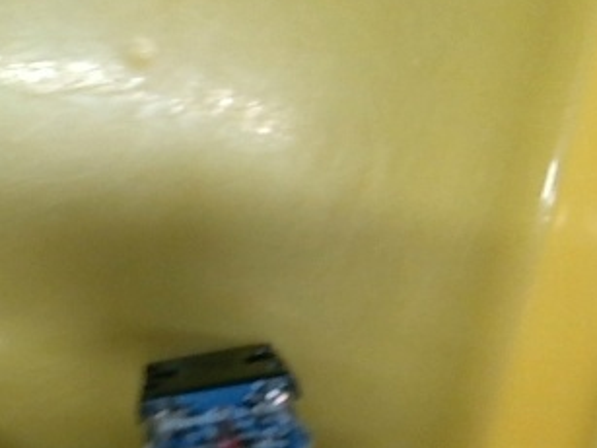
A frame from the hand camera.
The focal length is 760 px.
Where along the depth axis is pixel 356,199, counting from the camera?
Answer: Estimated at 19.1 cm.
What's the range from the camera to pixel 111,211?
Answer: About 17.9 cm from the camera.
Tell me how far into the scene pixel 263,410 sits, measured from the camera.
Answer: Somewhere near 16.7 cm.
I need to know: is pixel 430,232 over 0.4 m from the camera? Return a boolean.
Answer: false
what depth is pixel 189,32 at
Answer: 17.9 cm from the camera.
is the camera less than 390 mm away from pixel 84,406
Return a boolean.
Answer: true
